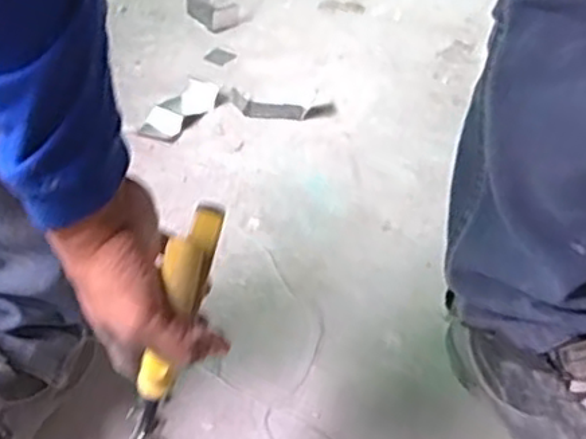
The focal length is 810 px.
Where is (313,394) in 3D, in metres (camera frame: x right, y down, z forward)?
(0.015, 0.151, 0.713)

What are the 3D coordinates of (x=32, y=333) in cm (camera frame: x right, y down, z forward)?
(-19.8, 8.7, 59.6)

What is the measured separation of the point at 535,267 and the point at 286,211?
1.200ft

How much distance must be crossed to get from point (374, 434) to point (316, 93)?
0.485m

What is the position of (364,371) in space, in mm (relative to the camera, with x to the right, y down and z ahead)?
(60, 134, 733)

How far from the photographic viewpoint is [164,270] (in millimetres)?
444

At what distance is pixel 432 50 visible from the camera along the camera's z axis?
113.1 cm

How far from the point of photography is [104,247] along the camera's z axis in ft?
1.397

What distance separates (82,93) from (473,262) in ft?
1.134

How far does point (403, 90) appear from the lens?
1.050 meters

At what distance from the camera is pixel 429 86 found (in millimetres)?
1062

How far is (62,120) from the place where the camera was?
1.213 ft

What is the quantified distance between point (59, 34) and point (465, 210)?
359mm

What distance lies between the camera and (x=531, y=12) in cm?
47.3

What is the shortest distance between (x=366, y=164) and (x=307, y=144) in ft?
0.252

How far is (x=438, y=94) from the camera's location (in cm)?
104.2

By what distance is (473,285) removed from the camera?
2.037ft
